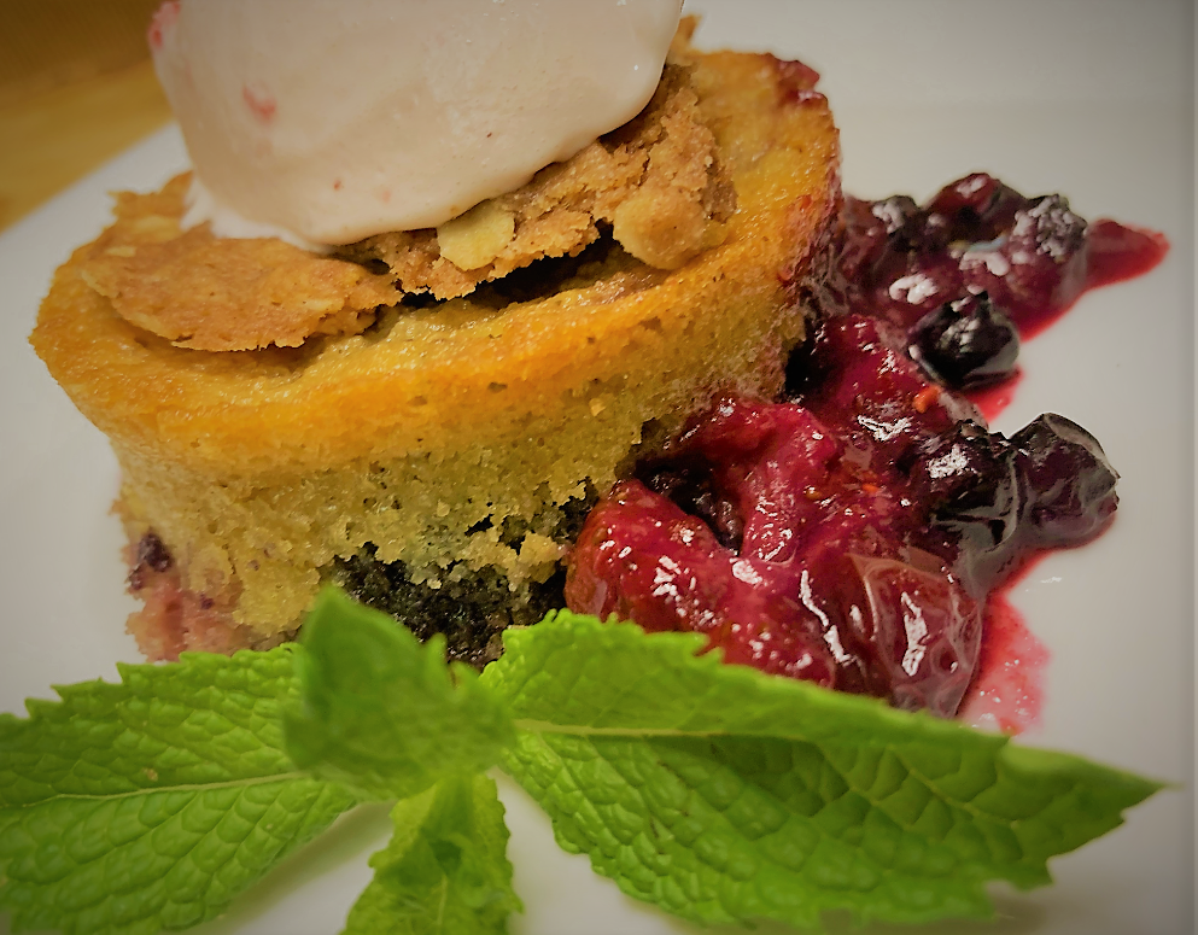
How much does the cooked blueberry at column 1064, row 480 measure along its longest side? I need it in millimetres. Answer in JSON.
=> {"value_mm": 12}
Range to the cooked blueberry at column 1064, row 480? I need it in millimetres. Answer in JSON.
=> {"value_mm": 136}
